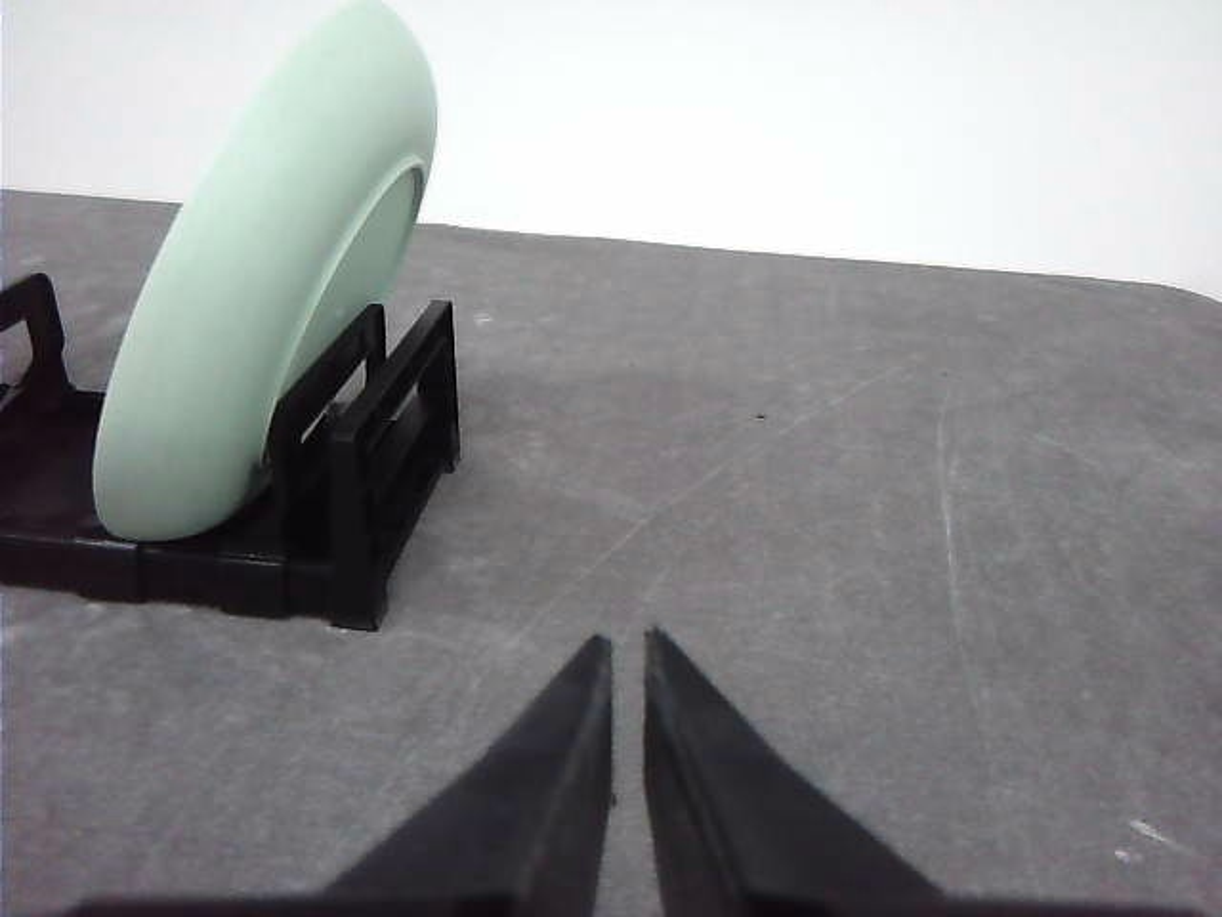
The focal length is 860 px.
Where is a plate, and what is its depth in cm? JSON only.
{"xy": [291, 234], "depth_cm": 22.8}
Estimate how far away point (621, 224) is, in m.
0.72
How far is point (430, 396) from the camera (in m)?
0.37
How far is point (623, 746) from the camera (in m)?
0.27
